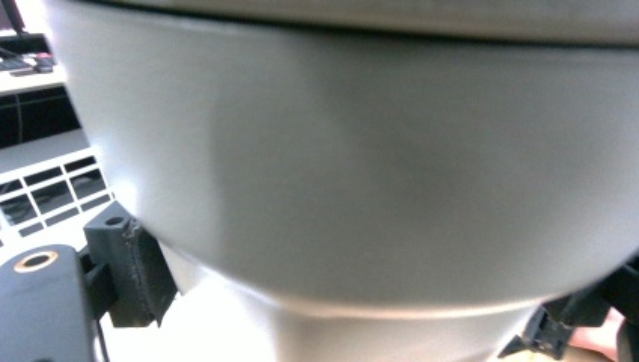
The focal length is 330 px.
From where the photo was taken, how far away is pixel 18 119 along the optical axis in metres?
1.547

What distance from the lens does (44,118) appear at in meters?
1.637
